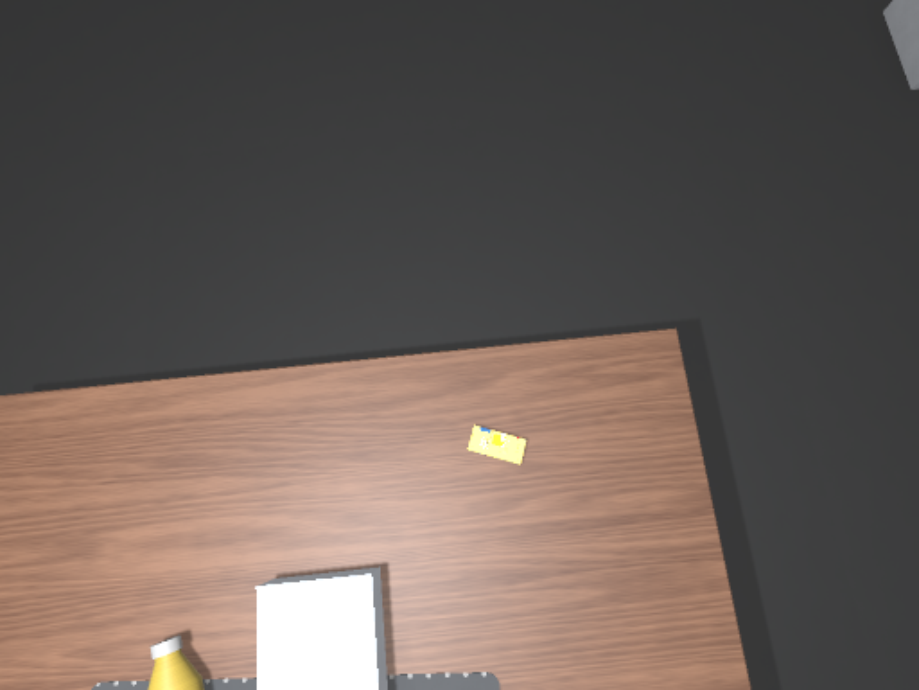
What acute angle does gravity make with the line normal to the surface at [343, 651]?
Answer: 0°
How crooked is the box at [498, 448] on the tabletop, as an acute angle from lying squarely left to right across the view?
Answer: 16°
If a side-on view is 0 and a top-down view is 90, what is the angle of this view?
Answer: 75°
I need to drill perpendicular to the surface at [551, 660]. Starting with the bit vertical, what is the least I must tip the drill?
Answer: 0°
